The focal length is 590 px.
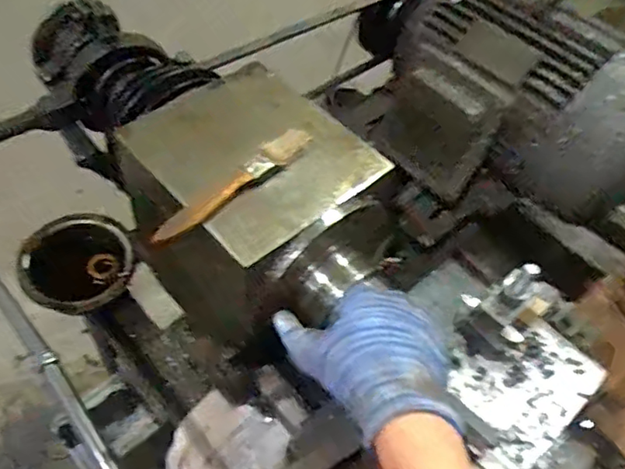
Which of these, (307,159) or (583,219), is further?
(583,219)

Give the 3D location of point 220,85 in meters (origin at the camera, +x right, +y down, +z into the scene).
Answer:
(-0.082, -0.134, 0.527)

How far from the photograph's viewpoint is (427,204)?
751 millimetres

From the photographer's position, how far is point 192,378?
686 mm

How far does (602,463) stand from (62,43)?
73.2 cm

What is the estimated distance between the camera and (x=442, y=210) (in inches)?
29.63

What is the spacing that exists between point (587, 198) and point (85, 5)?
1.777 ft

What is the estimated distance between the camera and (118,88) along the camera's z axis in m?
0.57

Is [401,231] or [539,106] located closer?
[539,106]

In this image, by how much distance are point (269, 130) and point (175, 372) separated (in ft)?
1.08

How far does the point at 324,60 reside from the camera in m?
0.74

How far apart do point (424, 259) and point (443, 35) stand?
30.3 cm

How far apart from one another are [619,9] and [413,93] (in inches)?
34.06

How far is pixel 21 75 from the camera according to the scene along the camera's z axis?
0.66 meters

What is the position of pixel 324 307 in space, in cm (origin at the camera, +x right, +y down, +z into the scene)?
(0.9, 5.8, 46.6)

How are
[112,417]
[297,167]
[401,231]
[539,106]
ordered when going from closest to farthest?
1. [297,167]
2. [539,106]
3. [112,417]
4. [401,231]

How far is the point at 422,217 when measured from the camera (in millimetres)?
757

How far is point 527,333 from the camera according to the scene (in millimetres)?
510

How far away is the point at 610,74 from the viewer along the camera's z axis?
0.61 meters

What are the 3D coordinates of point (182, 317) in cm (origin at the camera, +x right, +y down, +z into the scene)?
(-15.6, 9.9, 70.3)

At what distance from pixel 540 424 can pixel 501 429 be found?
0.116 ft

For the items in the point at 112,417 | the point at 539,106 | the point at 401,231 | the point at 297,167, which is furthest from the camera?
the point at 401,231
